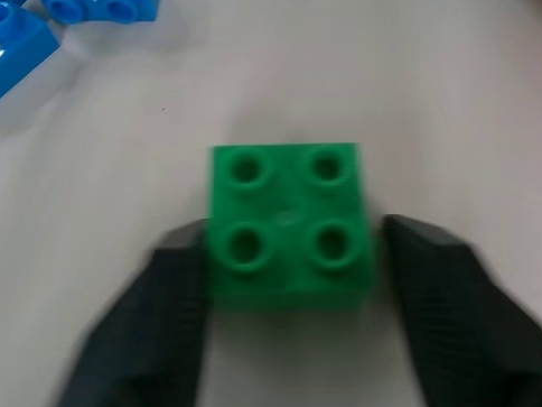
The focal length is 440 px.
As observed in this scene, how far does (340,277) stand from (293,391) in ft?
0.080

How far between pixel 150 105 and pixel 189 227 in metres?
0.045

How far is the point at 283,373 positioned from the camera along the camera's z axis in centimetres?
8.8

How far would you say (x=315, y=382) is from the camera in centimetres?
8.8

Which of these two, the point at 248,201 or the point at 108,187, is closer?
the point at 248,201

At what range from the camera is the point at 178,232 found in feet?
0.307

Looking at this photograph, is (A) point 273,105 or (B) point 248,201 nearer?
(B) point 248,201

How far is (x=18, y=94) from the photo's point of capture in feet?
0.419

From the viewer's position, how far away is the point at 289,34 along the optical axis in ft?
0.433

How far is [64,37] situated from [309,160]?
0.094 m

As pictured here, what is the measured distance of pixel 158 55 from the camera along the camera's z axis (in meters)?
0.131

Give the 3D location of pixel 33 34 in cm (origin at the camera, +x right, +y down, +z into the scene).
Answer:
(-6.6, -4.7, 12.3)

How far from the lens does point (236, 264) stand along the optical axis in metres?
0.084

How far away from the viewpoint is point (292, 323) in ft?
0.299

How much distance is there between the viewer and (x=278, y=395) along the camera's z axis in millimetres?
87

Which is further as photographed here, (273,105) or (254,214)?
(273,105)

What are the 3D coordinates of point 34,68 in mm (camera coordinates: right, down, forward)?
(-70, -40, 131)

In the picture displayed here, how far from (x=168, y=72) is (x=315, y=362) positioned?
0.293 feet

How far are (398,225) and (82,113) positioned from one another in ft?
0.298

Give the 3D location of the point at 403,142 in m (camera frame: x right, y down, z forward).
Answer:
(0.034, -0.015, 0.112)
